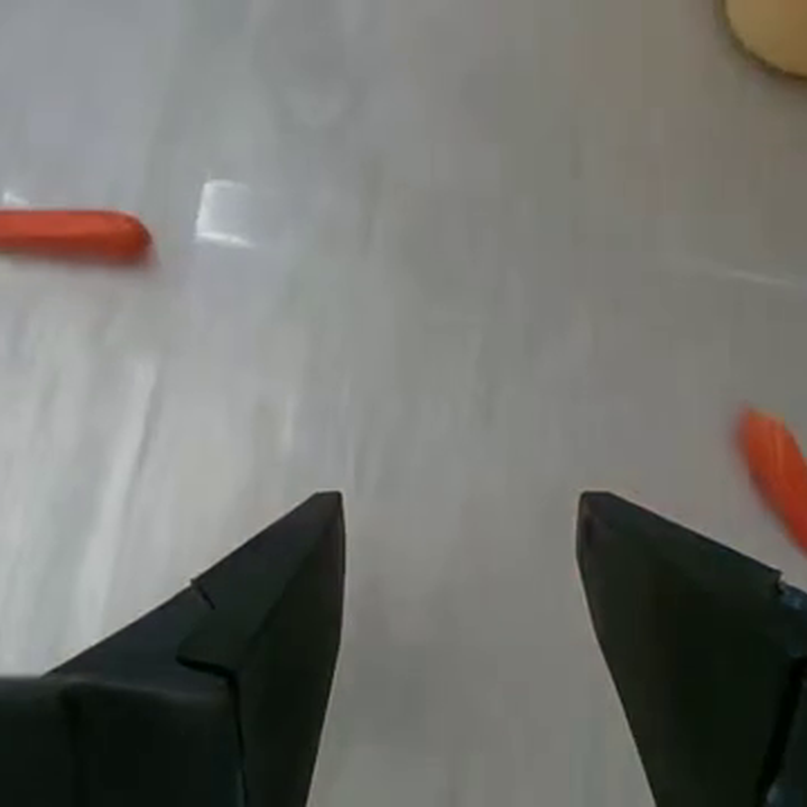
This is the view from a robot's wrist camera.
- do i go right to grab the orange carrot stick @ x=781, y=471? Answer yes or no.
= yes
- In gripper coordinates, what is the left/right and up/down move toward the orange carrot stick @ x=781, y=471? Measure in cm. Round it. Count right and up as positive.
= (11, -4)
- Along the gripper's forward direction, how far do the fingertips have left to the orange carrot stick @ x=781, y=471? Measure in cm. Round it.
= 10
